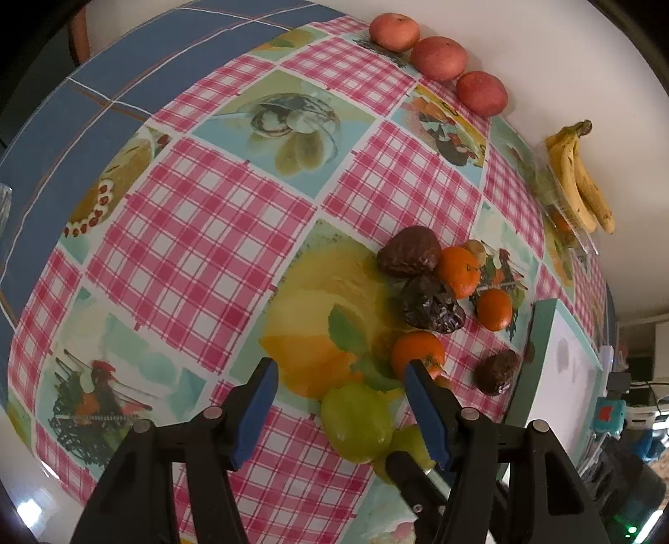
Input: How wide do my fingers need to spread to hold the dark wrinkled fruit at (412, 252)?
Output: Close to 0.031 m.
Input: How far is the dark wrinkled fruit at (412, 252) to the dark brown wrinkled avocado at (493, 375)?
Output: Close to 0.118 m.
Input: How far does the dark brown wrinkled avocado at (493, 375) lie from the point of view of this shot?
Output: The dark brown wrinkled avocado at (493, 375) sits about 0.169 m away.
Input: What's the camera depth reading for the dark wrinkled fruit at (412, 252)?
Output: Roughly 0.156 m.
